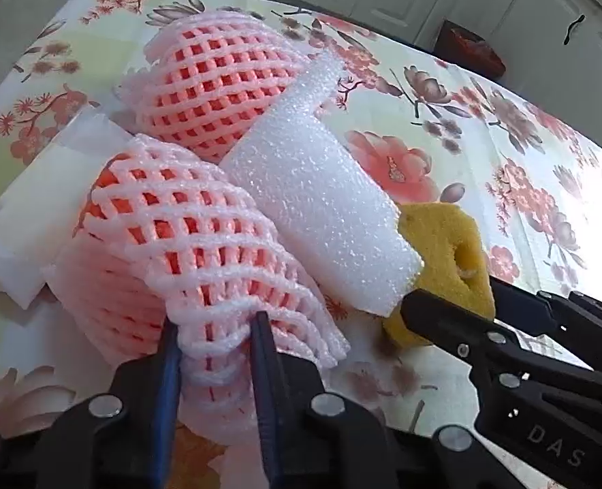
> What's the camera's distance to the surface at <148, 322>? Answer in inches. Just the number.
4.8
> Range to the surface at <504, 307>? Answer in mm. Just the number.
192
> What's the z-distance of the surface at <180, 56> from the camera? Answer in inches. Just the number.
6.5
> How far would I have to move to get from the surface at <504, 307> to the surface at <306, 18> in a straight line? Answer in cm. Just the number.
29.1
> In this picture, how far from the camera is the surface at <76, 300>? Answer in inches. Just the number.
4.9
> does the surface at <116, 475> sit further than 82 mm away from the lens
no
